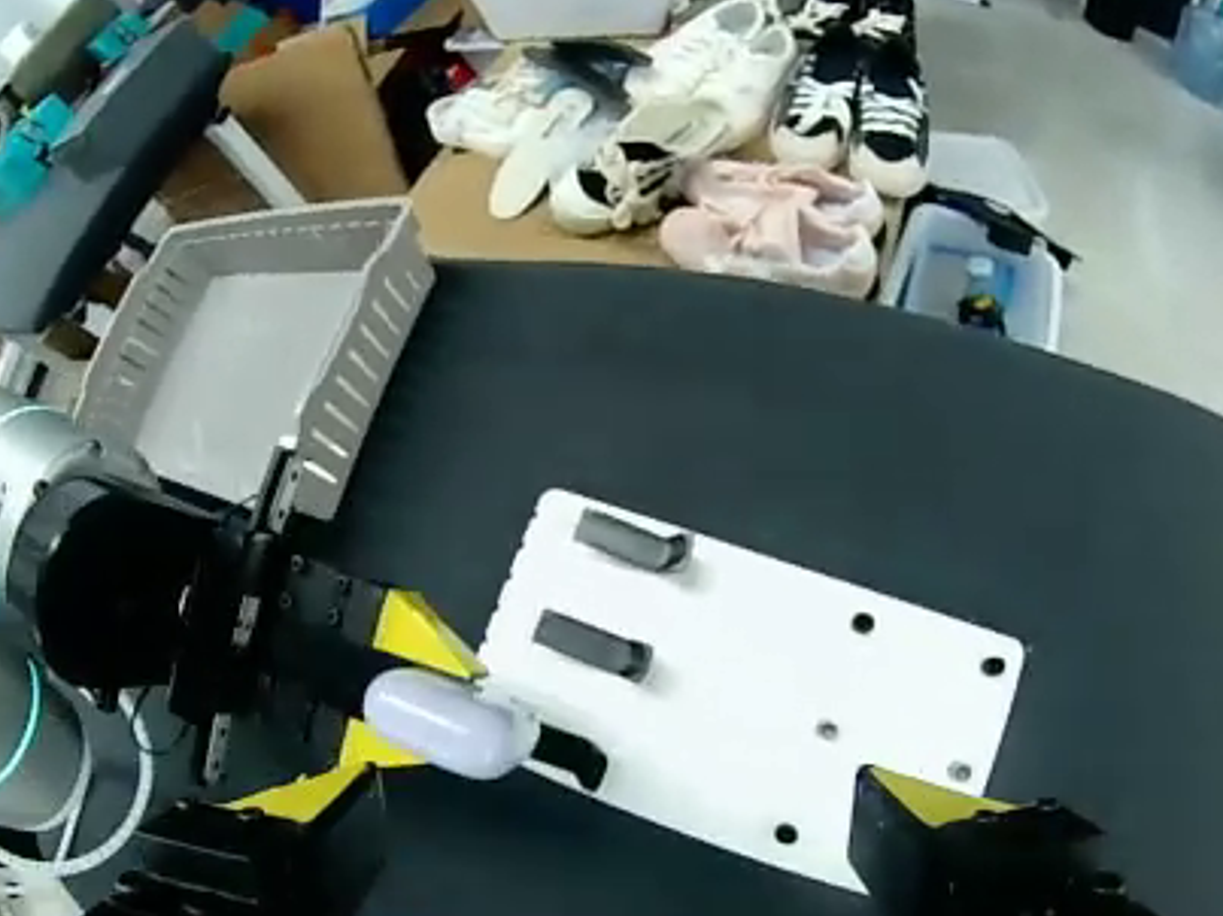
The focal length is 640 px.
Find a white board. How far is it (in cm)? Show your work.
Location: (817, 687)
Endpoints: (693, 837), (785, 563)
Span in the image = √((785 - 693)² + (837 - 563)²) = 289 px
True span ≈ 15.9 cm
Distance = focal length × true span / span in the image = 640 × 15.9 / 289 = 35.2 cm
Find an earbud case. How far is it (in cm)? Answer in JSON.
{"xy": [444, 726], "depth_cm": 17.0}
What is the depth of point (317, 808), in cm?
8.1
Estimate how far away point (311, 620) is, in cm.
19.8
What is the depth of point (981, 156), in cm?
122.7
